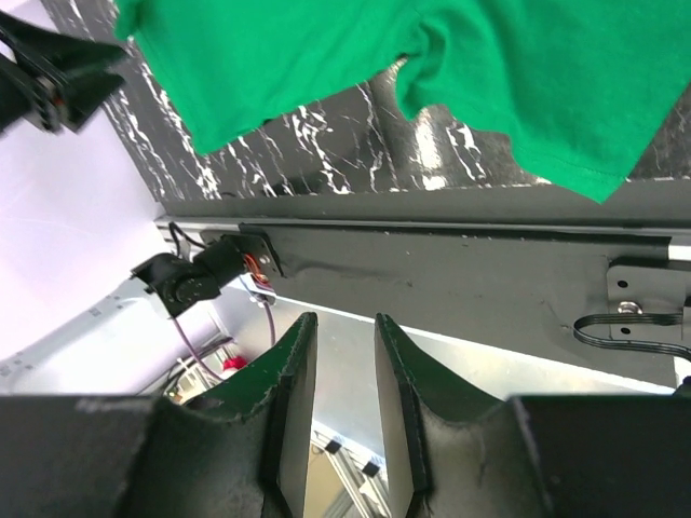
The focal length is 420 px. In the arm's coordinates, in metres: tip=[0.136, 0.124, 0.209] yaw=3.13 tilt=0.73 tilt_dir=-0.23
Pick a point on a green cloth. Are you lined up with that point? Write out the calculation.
Green cloth: pixel (581, 80)
Going straight down, the gripper lands at: (546, 141)
Error right in the picture ≈ 0.006 m
Error up in the picture ≈ 0.035 m
Picture right, in the arm's axes = (cos(yaw), sin(yaw)) = (cos(3.13), sin(3.13)) = (-1.000, 0.012)
Picture up, in the arm's axes = (-sin(yaw), cos(yaw)) = (-0.012, -1.000)
Move = error right · picture right + error up · picture up = 0.006 · (-1.000, 0.012) + 0.035 · (-0.012, -1.000) = (-0.006, -0.035) m
Target = tip + move = (0.136, 0.124) + (-0.006, -0.035) = (0.130, 0.089) m
Length of the move = √((-0.006)² + (-0.035)²) = 0.036 m
Lined up (within 0.02 m)? 0.036 ≥ 0.02, so no
